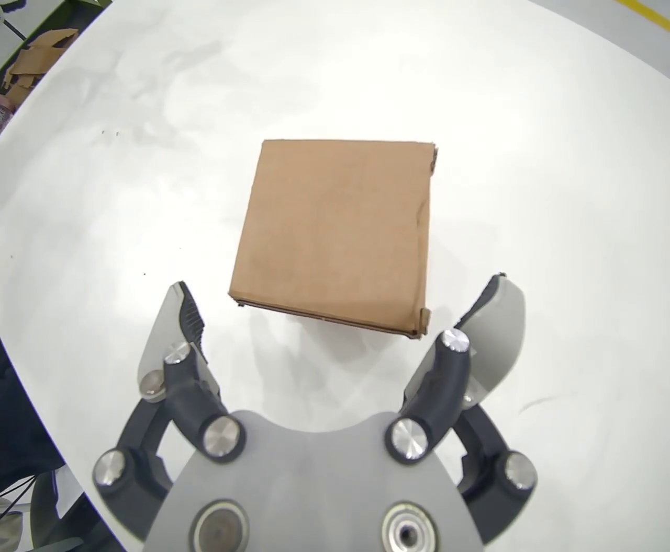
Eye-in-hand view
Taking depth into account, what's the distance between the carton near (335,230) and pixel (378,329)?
Approx. 4.5 cm.
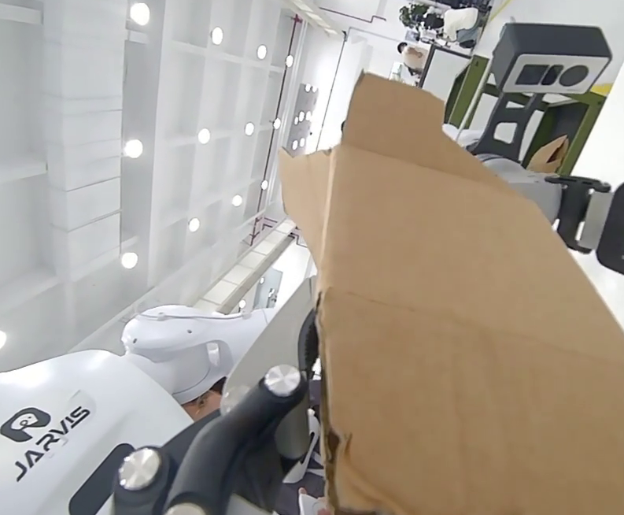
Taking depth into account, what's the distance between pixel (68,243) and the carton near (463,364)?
Approx. 510.1 cm.
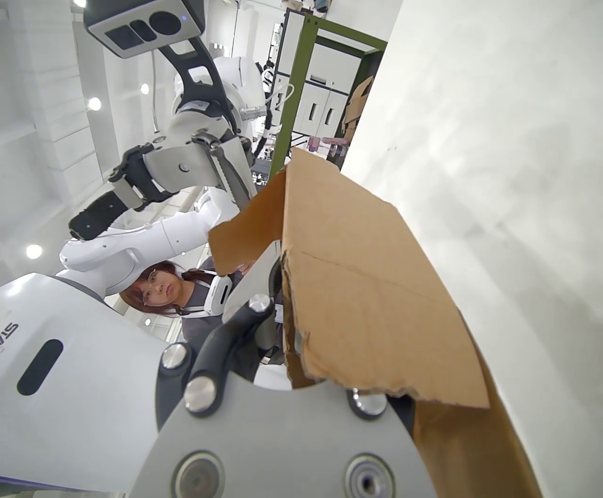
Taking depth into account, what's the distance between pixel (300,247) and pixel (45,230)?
Approx. 515.0 cm.
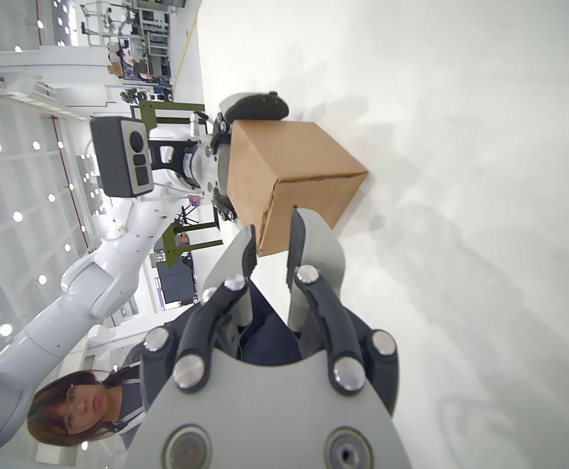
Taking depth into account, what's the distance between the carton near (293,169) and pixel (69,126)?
Approx. 803.4 cm.
